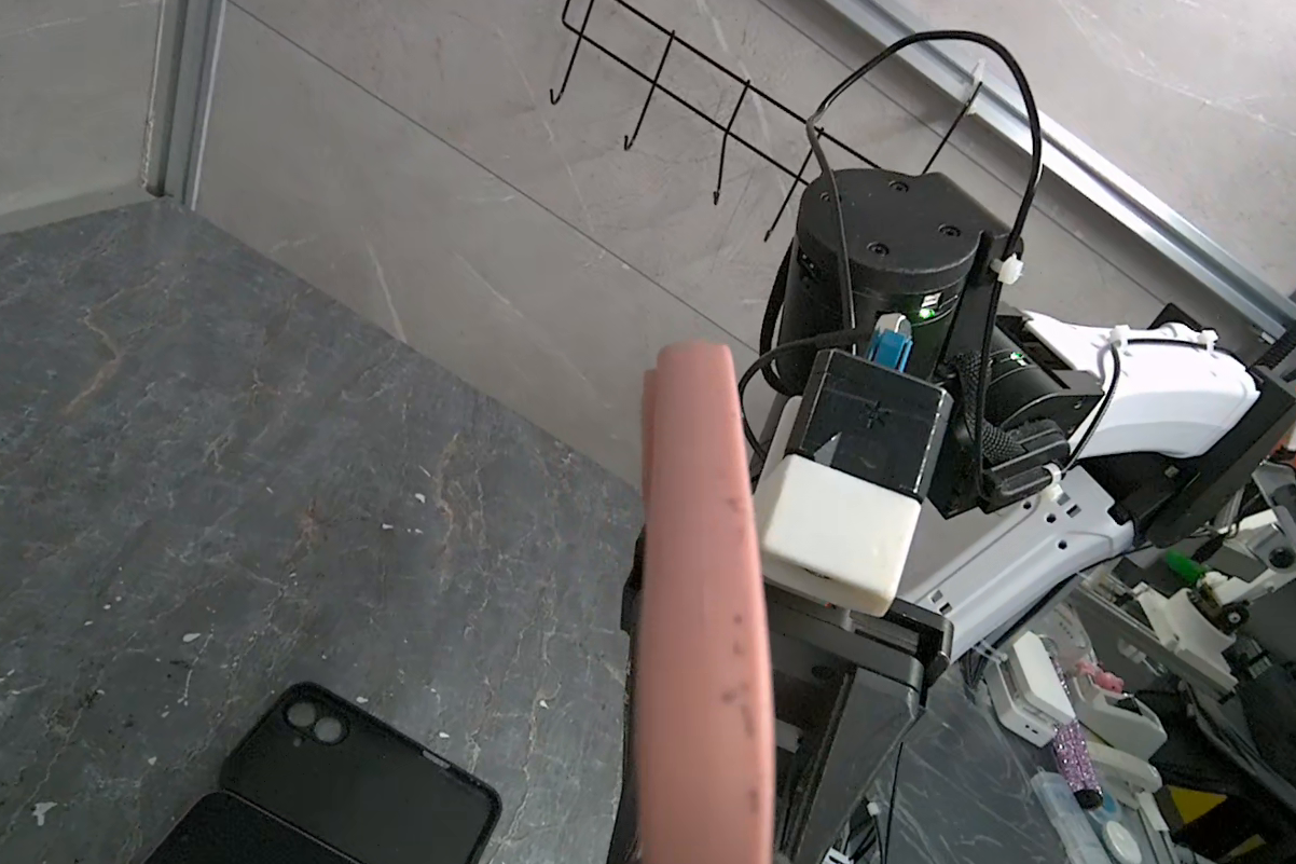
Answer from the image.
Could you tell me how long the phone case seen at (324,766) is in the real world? ~14.9 cm.
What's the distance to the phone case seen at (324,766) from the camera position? ~42.5 cm.
